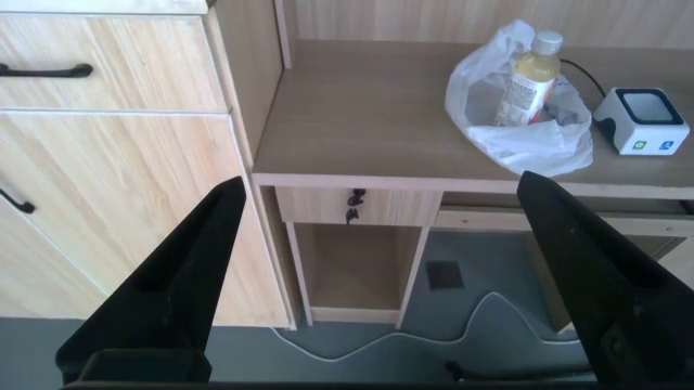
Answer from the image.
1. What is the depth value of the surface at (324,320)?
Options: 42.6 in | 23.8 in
42.6 in
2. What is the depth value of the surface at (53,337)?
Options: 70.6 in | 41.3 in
41.3 in
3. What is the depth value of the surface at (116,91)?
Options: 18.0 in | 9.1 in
18.0 in
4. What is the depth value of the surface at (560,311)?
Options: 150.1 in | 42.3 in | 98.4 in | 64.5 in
42.3 in
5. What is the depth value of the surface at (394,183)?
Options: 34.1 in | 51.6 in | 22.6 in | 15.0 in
22.6 in
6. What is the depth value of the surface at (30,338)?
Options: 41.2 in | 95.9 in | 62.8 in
41.2 in
